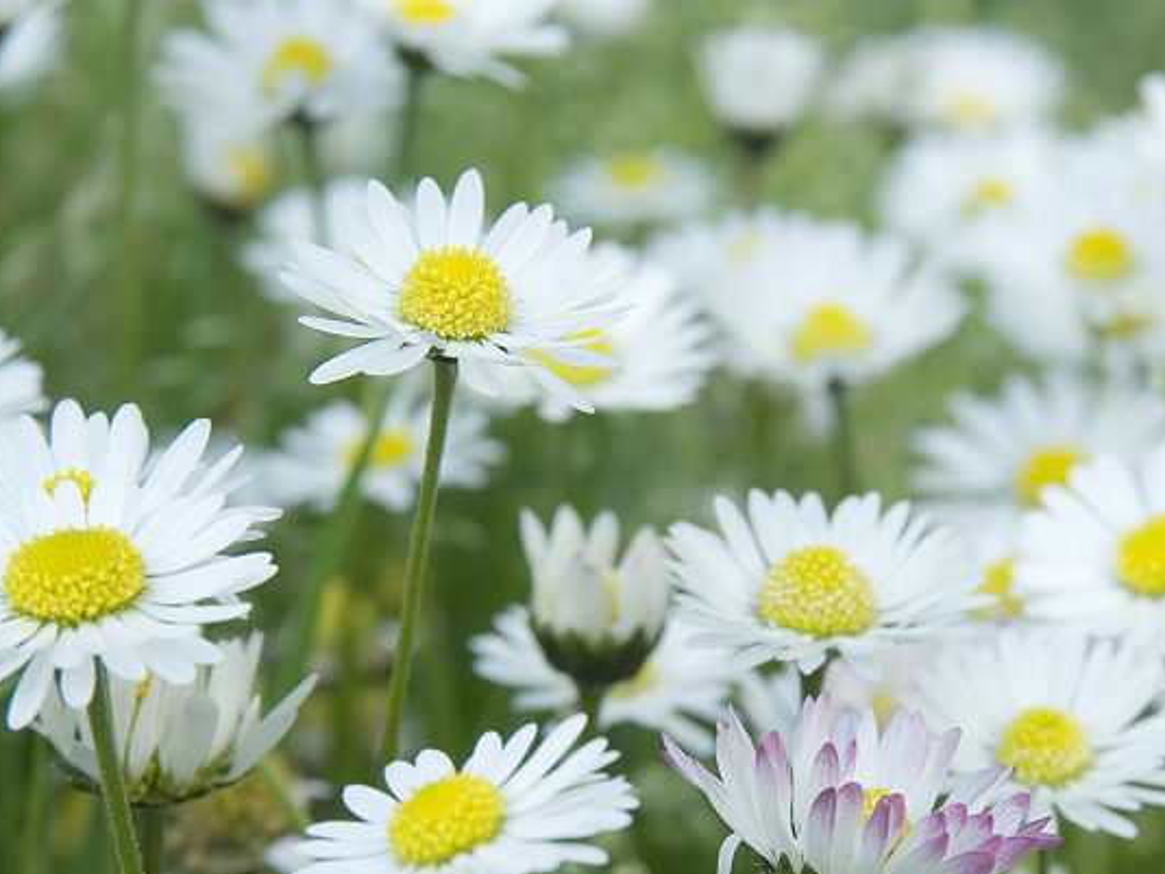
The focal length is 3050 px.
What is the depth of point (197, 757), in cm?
21.3
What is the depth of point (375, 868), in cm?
19.7
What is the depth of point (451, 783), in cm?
20.0
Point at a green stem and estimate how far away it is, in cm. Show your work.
Position in the image: (419, 550)
Endpoints: (379, 768), (449, 358)
Apparent size = √((449 - 379)² + (768 - 358)²) = 416 px
Real size ≈ 3.0 cm
Depth = focal length · real size / apparent size = 3050 · 3.0 / 416 = 22.0 cm
